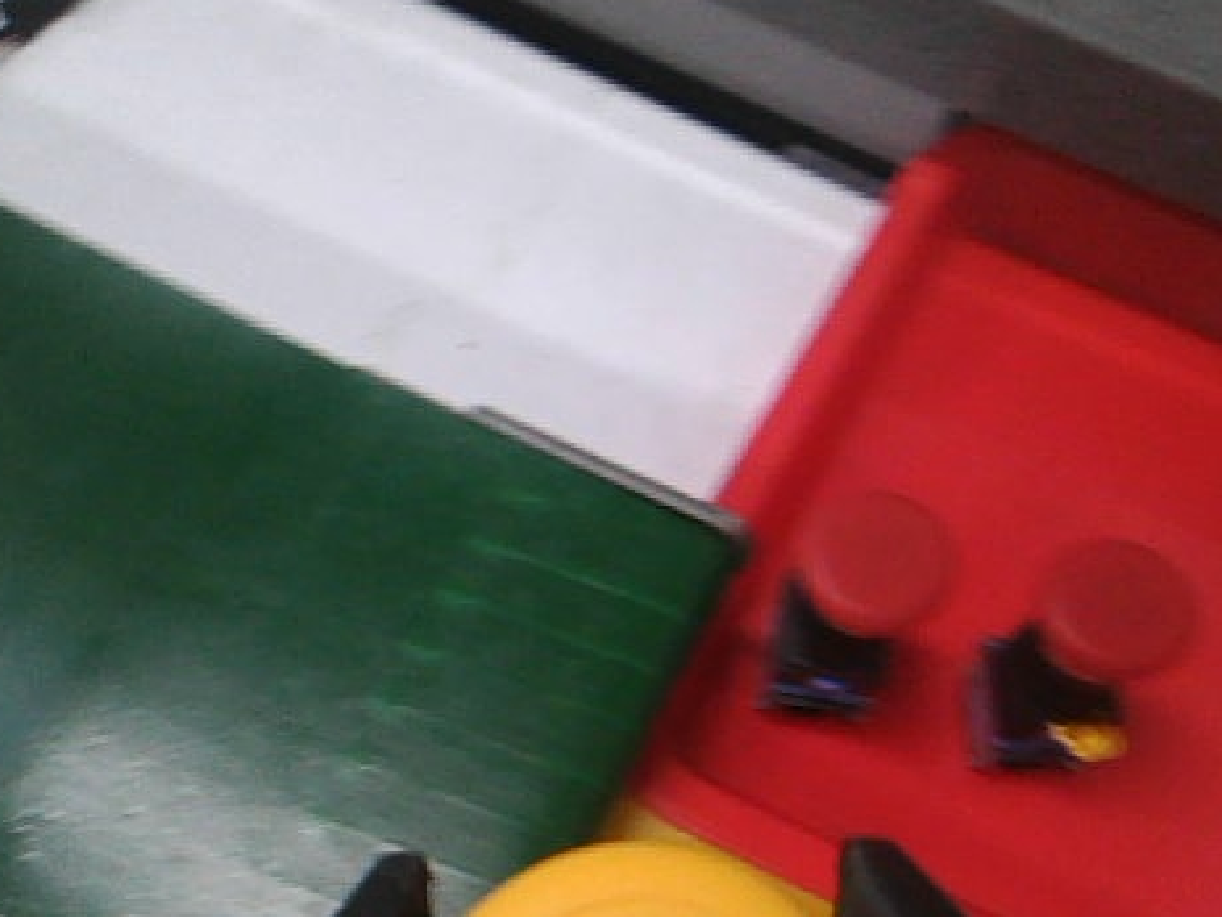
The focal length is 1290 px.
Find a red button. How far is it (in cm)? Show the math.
Pixel: (873, 546)
Edges: (799, 565), (949, 565)
Apparent size = 949 - 799 = 150 px
Real size ~ 3.6 cm
Depth = focal length * real size / apparent size = 1290 * 3.6 / 150 = 31.0 cm
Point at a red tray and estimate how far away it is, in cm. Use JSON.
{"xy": [1052, 359], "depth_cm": 43.0}
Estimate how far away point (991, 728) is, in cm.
35.5
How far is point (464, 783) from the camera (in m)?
0.291
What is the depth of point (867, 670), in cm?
33.9
